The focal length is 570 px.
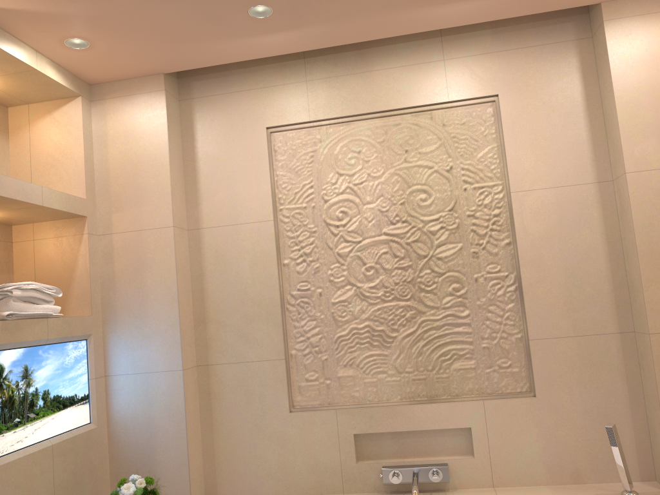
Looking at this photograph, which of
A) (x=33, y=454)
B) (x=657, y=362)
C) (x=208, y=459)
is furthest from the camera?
(x=208, y=459)

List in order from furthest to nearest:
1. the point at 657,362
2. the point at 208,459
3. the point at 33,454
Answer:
1. the point at 208,459
2. the point at 657,362
3. the point at 33,454

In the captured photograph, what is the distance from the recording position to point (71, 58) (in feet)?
7.97

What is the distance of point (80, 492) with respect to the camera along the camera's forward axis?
231cm

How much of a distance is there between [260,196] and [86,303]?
0.91 metres

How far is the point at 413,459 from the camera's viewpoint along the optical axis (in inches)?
98.2

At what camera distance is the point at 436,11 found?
2307 mm

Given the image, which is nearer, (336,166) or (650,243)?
(650,243)

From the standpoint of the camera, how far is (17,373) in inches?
80.9

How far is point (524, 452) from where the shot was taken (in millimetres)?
2396

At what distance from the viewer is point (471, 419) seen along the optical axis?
8.01 ft

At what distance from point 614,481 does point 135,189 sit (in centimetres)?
240

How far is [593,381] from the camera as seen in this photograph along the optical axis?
93.6 inches

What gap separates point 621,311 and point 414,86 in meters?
1.32

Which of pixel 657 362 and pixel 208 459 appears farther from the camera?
pixel 208 459

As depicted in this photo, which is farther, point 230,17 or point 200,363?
point 200,363

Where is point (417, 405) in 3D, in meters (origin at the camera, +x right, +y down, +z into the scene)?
(0.38, 0.69, 2.48)

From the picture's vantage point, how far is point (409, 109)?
2616 mm

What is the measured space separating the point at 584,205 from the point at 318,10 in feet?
4.50

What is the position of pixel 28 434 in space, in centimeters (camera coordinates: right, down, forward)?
(-110, 68, 208)

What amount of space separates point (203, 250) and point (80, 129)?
78 centimetres

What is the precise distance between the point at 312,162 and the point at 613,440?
1698 millimetres

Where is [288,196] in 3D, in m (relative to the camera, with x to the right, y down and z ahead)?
(-0.20, -0.24, 2.69)
